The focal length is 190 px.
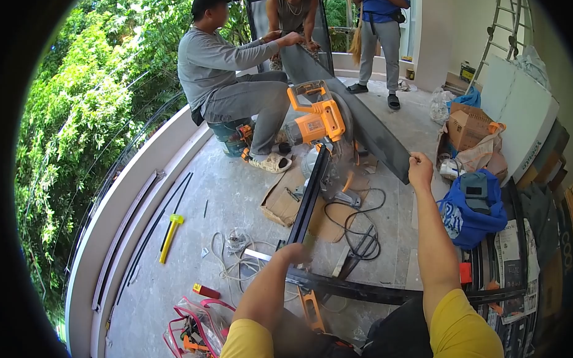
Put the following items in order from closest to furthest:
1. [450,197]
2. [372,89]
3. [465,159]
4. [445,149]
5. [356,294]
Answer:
[356,294] → [450,197] → [465,159] → [445,149] → [372,89]

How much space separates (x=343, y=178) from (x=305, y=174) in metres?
0.217

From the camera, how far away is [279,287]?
1.262ft

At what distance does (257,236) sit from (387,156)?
2.167ft

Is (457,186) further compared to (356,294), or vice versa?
(457,186)

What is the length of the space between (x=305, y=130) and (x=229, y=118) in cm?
48.7

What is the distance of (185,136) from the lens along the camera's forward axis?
1441 millimetres

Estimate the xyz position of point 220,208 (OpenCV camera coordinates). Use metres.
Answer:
(-0.367, 0.161, 0.990)

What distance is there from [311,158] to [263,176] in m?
0.301

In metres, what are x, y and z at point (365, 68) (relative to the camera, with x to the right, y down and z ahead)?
(0.702, -1.031, 1.425)

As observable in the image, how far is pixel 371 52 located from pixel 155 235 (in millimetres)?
2114

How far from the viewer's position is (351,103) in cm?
65.8

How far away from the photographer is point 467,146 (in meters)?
0.745

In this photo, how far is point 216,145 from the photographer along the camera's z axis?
1.418 m

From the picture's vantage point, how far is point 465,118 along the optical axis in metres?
0.704

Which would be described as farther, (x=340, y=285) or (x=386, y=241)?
(x=386, y=241)

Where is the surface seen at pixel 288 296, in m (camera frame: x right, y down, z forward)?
(-0.004, 0.463, 0.645)

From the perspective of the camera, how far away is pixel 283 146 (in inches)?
47.89

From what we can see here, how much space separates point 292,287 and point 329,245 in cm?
24.0

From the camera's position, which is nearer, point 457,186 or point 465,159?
point 457,186

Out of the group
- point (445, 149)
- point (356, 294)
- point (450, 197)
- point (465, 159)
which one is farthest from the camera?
point (445, 149)

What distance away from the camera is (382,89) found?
5.459 feet

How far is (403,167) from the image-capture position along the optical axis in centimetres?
54.0
